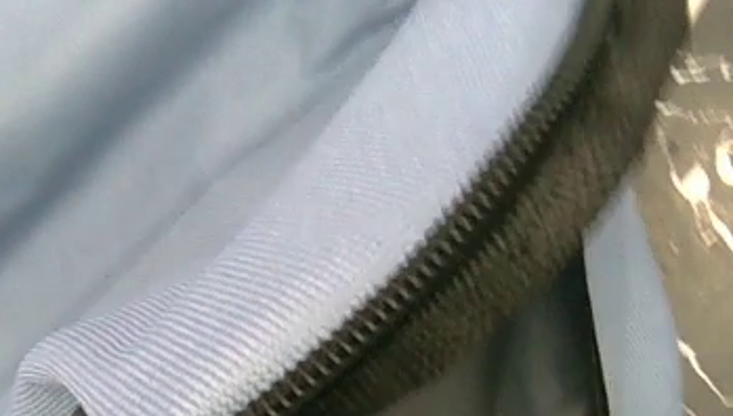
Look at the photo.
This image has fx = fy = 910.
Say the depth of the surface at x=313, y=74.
0.327 metres
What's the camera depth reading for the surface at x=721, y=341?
0.317 metres
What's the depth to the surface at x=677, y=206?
0.325 metres
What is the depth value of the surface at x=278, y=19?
0.333 metres
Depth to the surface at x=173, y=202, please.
0.333 metres
